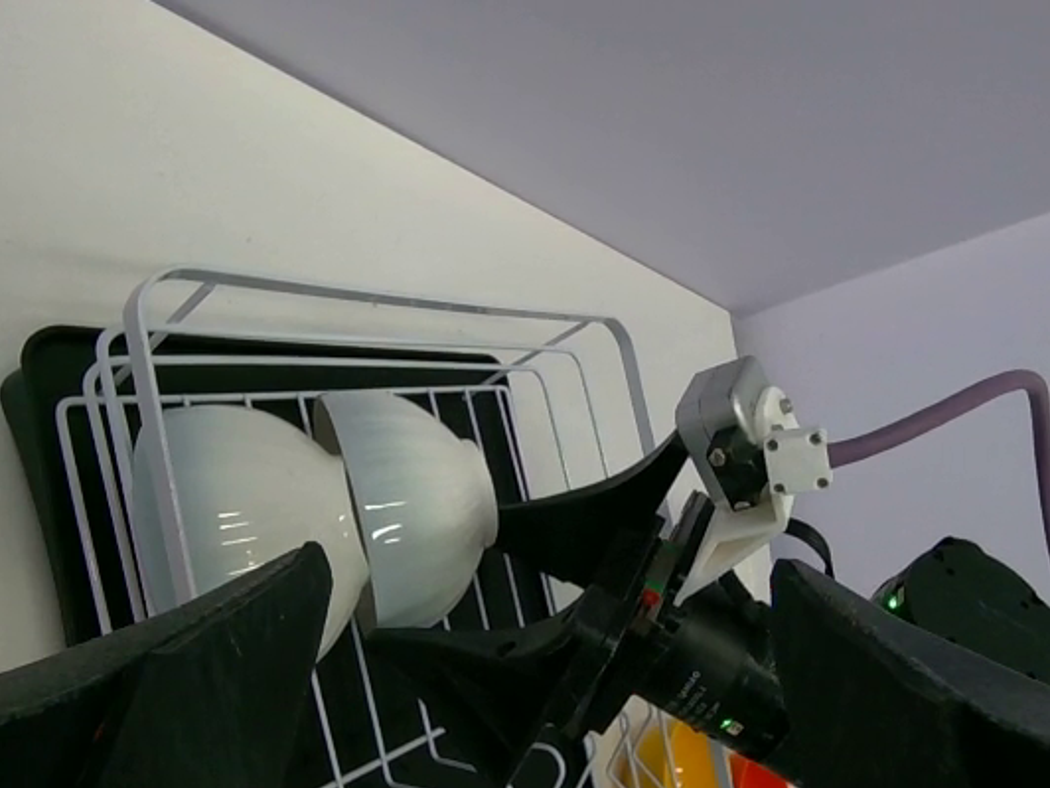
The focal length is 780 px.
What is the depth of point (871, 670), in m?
0.10
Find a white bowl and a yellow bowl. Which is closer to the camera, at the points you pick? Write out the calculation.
White bowl: at (425, 498), depth: about 32.2 cm
Yellow bowl: at (691, 761), depth: about 66.6 cm
Comparison: 32.2 < 66.6
Answer: white bowl
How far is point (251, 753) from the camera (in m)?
0.12
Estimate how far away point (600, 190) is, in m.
0.69
